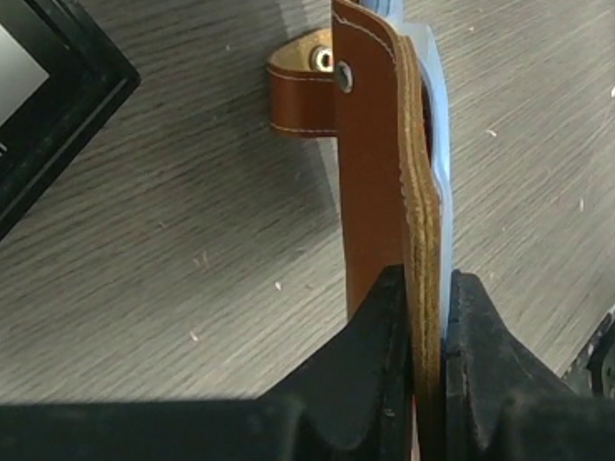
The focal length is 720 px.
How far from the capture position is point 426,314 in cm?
9.9

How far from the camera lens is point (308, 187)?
0.249m

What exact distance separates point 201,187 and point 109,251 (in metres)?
0.033

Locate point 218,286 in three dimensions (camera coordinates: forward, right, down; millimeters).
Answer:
(226, -26, 17)

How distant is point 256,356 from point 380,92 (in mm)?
133

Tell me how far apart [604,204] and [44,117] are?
0.380 meters

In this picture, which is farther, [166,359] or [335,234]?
[335,234]

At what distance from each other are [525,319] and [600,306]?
0.368 ft

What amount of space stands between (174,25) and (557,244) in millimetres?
274

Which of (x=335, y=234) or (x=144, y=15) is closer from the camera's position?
(x=144, y=15)

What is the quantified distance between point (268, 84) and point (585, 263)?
28.5 cm

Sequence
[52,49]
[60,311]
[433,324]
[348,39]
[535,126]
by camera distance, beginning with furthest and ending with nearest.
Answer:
[535,126], [60,311], [52,49], [348,39], [433,324]

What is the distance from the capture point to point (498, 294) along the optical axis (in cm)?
35.6

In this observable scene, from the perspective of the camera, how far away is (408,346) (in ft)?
0.347

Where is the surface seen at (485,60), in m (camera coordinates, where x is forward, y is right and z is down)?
(0.320, 0.082, -0.078)

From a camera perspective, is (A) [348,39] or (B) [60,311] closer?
(A) [348,39]

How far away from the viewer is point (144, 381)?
0.213 meters

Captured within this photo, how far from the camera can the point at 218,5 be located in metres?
0.212

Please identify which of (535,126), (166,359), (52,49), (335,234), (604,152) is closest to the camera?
(52,49)

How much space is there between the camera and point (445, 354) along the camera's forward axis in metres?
0.099

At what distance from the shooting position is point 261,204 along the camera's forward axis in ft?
0.769

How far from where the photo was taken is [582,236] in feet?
1.399

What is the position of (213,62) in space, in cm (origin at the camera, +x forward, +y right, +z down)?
(21.4, -2.6, -4.9)
